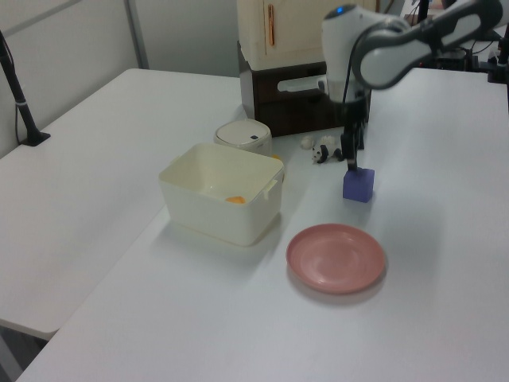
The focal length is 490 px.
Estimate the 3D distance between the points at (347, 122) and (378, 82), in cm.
17.9
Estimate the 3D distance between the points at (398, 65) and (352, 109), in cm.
18.9
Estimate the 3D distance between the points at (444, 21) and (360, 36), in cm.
18.2
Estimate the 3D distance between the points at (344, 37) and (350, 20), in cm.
3.2
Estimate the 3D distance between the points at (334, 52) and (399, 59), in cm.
15.7
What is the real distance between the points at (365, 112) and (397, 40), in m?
0.227
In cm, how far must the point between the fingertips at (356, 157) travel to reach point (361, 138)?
5.2
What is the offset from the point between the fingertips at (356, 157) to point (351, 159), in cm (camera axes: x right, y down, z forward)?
-2.2, 0.7, -5.4
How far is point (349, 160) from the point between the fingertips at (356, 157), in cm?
6.3
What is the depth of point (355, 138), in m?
1.093
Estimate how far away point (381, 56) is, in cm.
86.3
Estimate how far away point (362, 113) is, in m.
1.054
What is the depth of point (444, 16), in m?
0.819
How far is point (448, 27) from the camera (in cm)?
81.8
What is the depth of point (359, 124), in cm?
110.7
